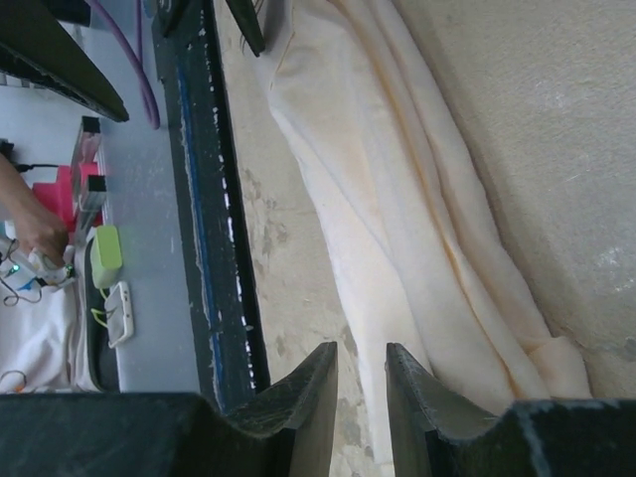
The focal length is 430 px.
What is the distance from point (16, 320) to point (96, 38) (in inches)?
24.86

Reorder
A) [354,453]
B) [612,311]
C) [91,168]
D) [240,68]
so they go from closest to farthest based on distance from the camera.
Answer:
1. [612,311]
2. [354,453]
3. [240,68]
4. [91,168]

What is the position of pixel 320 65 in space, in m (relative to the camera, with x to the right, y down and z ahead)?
(0.001, -0.072, 0.180)

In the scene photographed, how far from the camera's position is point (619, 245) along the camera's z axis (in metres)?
0.11

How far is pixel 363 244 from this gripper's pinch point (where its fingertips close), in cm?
4.9

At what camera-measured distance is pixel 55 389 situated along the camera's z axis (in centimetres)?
105.3

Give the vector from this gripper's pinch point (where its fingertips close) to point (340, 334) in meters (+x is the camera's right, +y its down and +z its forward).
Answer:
(-0.002, 0.013, 0.082)

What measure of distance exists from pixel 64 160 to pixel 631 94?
2.62 metres

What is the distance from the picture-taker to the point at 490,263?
13.0 cm

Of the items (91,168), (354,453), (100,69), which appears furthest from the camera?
(91,168)

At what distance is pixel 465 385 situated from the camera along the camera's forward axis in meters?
0.12

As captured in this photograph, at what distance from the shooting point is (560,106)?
0.398ft

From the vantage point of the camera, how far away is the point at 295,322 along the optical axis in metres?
0.27

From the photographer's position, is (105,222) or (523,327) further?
(105,222)

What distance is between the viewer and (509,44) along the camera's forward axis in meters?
0.14

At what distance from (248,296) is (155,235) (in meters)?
0.23

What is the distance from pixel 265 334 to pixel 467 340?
201mm

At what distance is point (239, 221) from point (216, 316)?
8.8 cm

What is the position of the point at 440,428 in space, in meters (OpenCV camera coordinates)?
(0.020, 0.031, 0.069)

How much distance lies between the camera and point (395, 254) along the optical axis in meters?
0.14

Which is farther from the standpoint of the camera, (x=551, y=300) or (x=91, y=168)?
(x=91, y=168)

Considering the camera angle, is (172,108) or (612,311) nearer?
(612,311)

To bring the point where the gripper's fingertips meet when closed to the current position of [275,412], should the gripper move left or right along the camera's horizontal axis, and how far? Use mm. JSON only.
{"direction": "left", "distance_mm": 22}

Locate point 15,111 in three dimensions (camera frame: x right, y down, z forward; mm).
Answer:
(-1491, -628, 2304)

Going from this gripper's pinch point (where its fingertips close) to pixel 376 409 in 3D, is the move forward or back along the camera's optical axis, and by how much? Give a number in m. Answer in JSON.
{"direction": "forward", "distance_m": 0.032}

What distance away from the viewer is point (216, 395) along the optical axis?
1.200 ft

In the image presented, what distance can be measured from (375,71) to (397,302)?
86 millimetres
